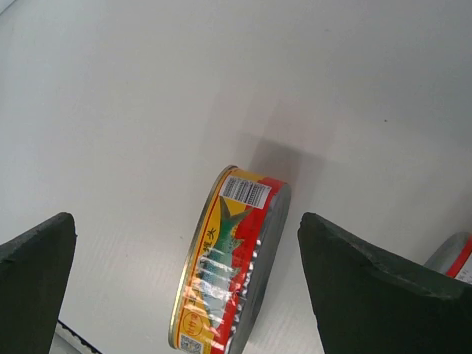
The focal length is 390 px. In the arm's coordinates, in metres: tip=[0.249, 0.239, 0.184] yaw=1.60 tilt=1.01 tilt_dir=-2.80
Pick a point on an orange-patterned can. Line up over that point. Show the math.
Orange-patterned can: pixel (238, 233)
Where the gripper would land: (266, 208)
Gap right in the picture ≈ -0.016 m
Gap up in the picture ≈ -0.016 m
Picture right, in the arm's axes = (cos(yaw), sin(yaw)) = (cos(1.60), sin(1.60)) = (-0.029, 1.000)
Picture up, in the arm's axes = (-sin(yaw), cos(yaw)) = (-1.000, -0.029)
Move = gap right × picture right + gap up × picture up = -0.016 × (-0.029, 1.000) + (-0.016) × (-1.000, -0.029) = (0.016, -0.016) m
Target = tip + move = (0.249, 0.239) + (0.016, -0.016) = (0.265, 0.223) m
Length of the move = √(0.016² + (-0.016)²) = 0.023 m
Already lined up (within 0.02 m)? 0.023 ≥ 0.02, so no
